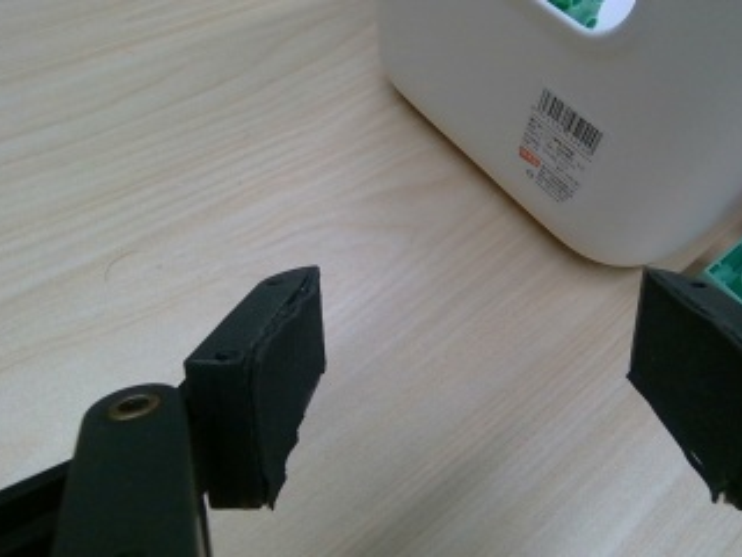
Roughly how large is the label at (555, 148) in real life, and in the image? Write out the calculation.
Real size ≈ 2.5 cm
Edges: (527, 127), (585, 170)
Size in the image = √((585 - 527)² + (170 - 127)²) = 72 px
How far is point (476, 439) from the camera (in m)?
0.161
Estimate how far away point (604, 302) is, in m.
0.193
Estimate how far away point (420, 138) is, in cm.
22.9
